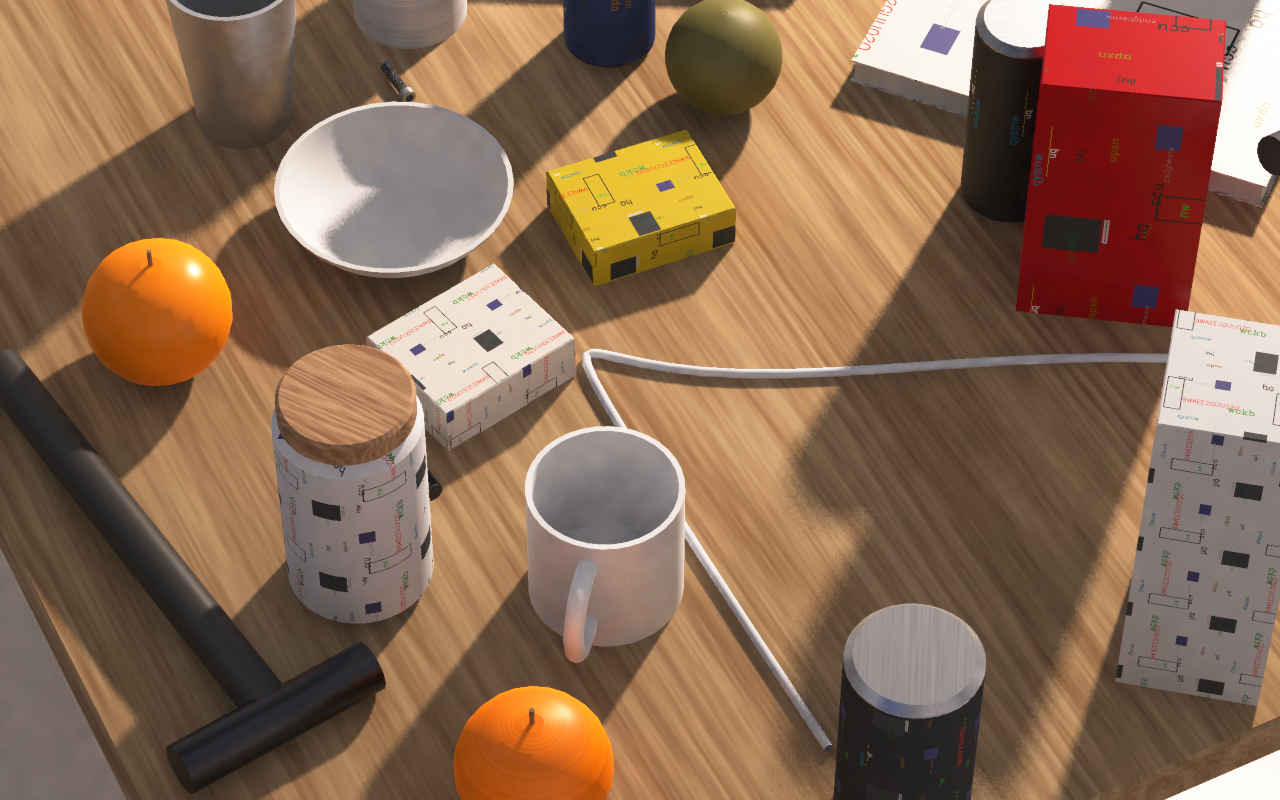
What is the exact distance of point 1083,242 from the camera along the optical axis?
77.95 inches

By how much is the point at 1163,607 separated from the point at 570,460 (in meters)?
0.305

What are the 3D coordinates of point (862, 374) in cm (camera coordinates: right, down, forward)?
(11.9, -1.4, 199.5)

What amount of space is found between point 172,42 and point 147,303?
277mm

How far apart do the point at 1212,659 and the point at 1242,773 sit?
1.141 m

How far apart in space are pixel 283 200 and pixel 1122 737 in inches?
21.76

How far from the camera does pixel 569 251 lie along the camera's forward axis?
205.7 cm

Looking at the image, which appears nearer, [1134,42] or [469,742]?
[469,742]

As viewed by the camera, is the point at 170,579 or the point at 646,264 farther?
the point at 646,264

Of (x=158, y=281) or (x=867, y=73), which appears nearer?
(x=158, y=281)

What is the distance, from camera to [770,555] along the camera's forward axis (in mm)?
1916

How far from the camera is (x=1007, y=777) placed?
1.824 metres

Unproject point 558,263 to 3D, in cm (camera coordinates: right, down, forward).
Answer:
(-4.5, -7.5, 205.2)

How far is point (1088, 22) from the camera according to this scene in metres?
1.929

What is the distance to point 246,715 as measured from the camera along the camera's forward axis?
1816 millimetres

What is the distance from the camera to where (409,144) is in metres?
2.093

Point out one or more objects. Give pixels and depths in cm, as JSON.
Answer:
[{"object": "mug", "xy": [605, 509], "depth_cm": 191.5}, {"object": "jar", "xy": [353, 483], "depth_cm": 179.7}]

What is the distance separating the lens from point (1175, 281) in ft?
6.537
